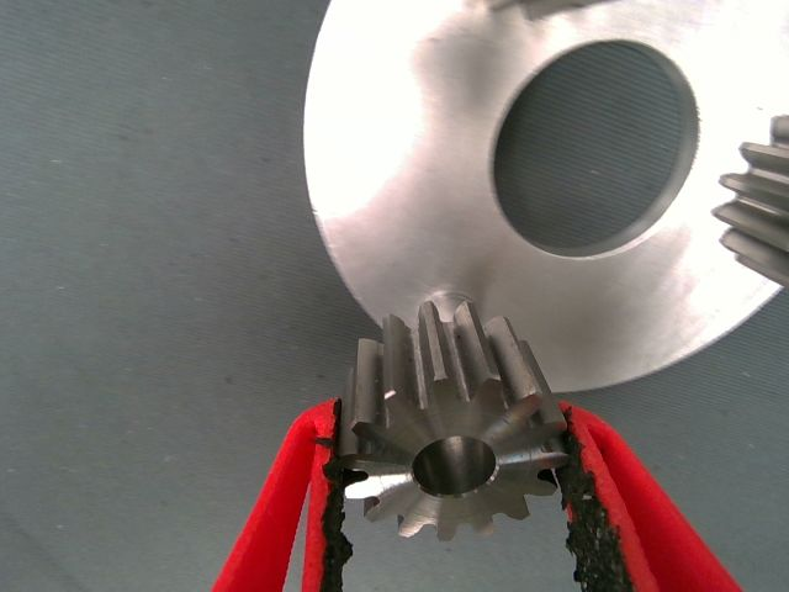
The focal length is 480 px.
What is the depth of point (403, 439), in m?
0.082
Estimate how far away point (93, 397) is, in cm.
15.3
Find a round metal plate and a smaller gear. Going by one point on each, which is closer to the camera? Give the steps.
Round metal plate: at (417, 80), depth ~ 11.0 cm
Smaller gear: at (453, 424), depth ~ 8.1 cm
Comparison: 8.1 < 11.0
Answer: smaller gear
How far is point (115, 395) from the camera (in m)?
0.153
